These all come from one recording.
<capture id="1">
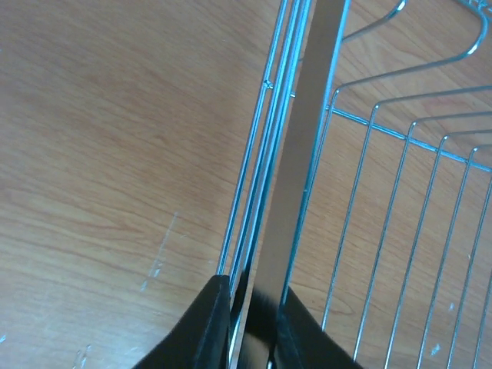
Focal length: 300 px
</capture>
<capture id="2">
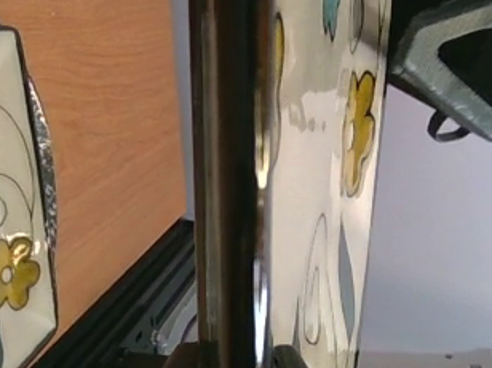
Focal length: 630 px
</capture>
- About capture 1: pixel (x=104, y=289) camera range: 16 cm
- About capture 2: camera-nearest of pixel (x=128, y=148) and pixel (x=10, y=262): pixel (x=10, y=262)
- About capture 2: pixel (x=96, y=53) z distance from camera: 55 cm
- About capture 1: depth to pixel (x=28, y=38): 14 cm
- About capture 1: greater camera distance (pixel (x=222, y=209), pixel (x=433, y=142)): pixel (x=433, y=142)
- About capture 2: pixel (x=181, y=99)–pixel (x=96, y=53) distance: 23 cm
